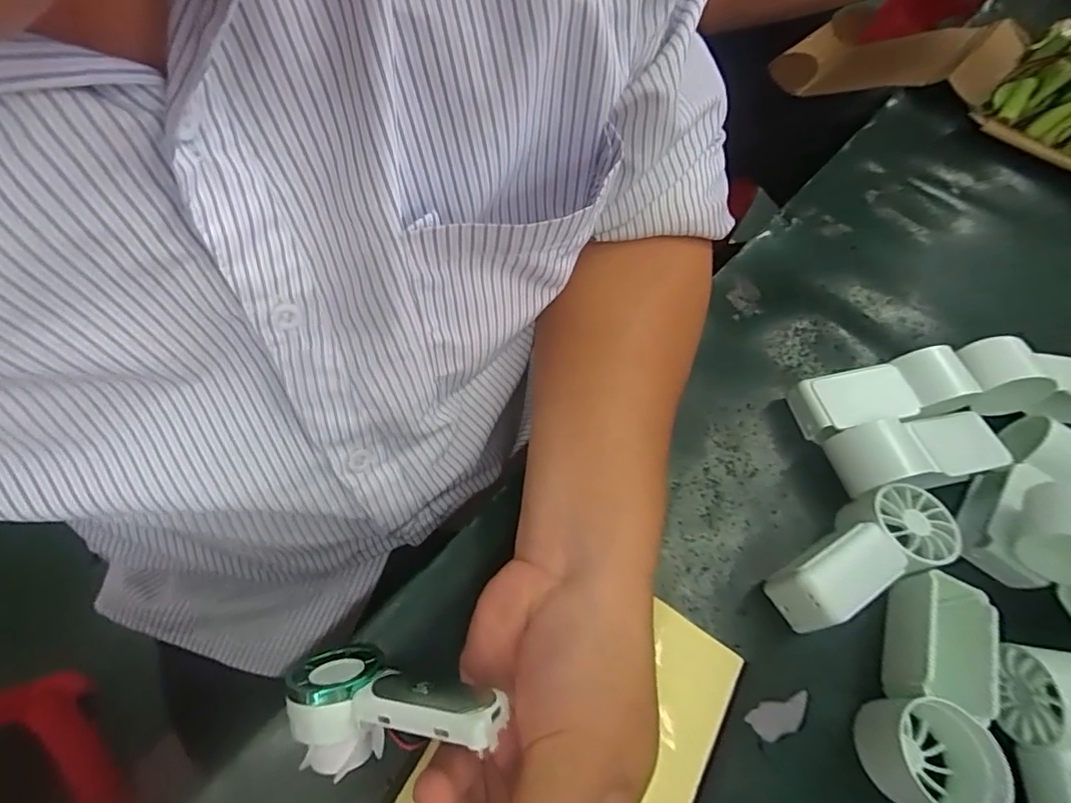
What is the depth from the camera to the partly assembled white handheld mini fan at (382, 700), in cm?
20.2
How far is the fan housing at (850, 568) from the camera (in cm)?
26.5
